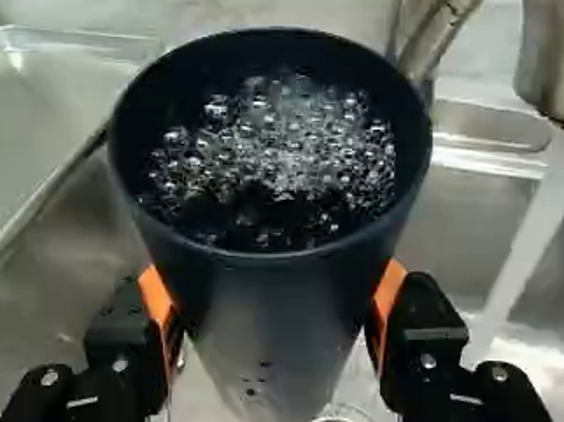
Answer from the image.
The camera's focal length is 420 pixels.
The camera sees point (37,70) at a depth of 47.1 centimetres.
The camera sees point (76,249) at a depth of 36.6 centimetres.
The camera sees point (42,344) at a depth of 35.2 centimetres.
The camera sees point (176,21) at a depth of 45.0 centimetres.
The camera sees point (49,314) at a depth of 35.4 centimetres.
